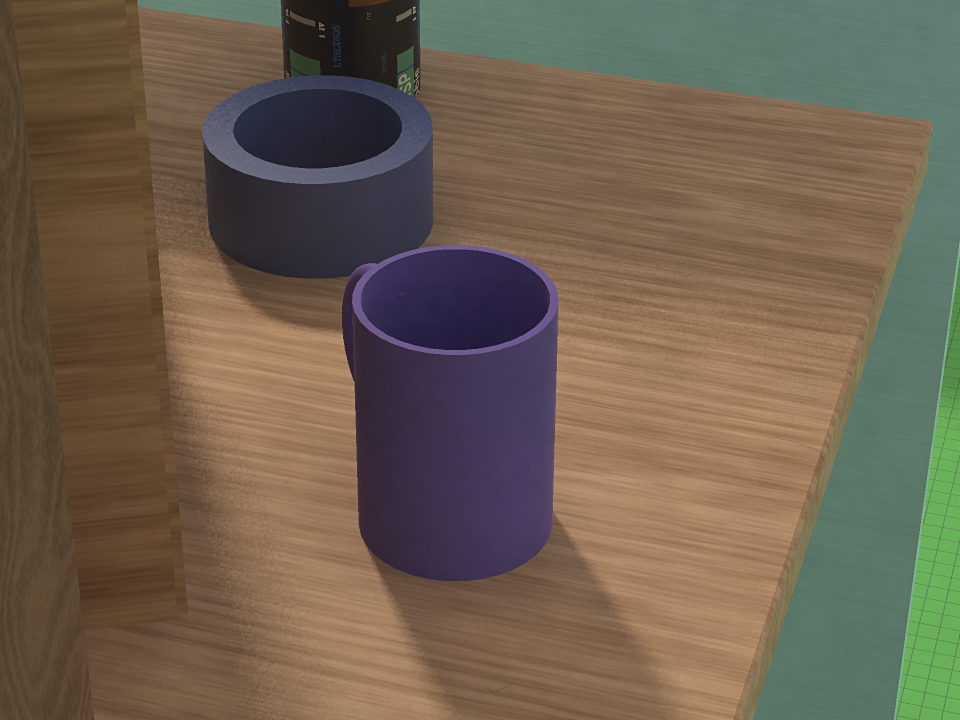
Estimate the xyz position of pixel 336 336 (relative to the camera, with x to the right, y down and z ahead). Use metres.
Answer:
(-0.061, -0.010, 1.000)

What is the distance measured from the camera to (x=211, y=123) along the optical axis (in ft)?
3.47

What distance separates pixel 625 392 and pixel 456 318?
111mm

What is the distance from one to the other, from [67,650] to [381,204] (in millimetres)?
406

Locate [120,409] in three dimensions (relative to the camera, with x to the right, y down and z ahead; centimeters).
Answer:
(-12.1, 1.7, 79.0)

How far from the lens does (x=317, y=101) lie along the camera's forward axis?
1.09m

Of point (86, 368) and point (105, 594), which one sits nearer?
point (86, 368)

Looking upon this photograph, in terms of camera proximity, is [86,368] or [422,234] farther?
[422,234]

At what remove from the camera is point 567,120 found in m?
1.17

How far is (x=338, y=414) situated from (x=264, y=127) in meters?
0.19

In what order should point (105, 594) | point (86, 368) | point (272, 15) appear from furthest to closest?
point (272, 15)
point (105, 594)
point (86, 368)

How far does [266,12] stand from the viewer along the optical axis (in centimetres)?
144.7

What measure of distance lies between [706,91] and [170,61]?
277mm

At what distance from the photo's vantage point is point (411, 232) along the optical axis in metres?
1.05

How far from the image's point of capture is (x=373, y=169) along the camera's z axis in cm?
102.3

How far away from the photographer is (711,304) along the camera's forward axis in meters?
1.02

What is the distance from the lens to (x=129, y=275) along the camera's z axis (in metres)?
0.76

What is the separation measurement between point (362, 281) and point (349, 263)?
19.1cm

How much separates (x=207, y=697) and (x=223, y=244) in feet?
0.98

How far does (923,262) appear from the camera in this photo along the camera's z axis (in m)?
1.40

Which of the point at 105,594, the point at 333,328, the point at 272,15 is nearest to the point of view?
the point at 105,594

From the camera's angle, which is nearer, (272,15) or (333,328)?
(333,328)

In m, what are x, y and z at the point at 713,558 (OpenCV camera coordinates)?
(0.087, 0.074, 0.875)
